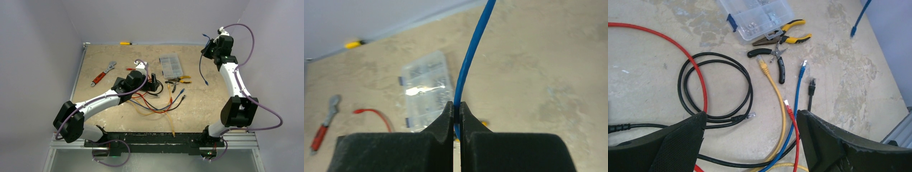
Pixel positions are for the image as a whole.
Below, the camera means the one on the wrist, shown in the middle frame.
**Question:** Not the pixel distance, the real one: how far is the surface at (x=423, y=18) from the surface at (x=418, y=127)? [centimeters] Number only.
**Answer:** 33.1

**Question:** Is the surface at (x=423, y=18) more distant from the camera than 20 centimeters?
**Answer:** yes

**Question:** Work out how much farther the surface at (x=489, y=80) lies from the camera than the surface at (x=545, y=119) does. [centimeters] Number only.
**Answer:** 5.5

**Question:** Looking at this photo, is the surface at (x=435, y=144) or the surface at (x=421, y=103) farther from where the picture was taken?
**Answer:** surface at (x=421, y=103)

**Question:** Find which of the surface at (x=418, y=127) and the surface at (x=363, y=75) lies farther from the camera.
**Answer:** surface at (x=363, y=75)

**Question:** Please estimate how far the surface at (x=489, y=80) lies from the surface at (x=421, y=103). [centimeters] Number only.
**Answer:** 18.2

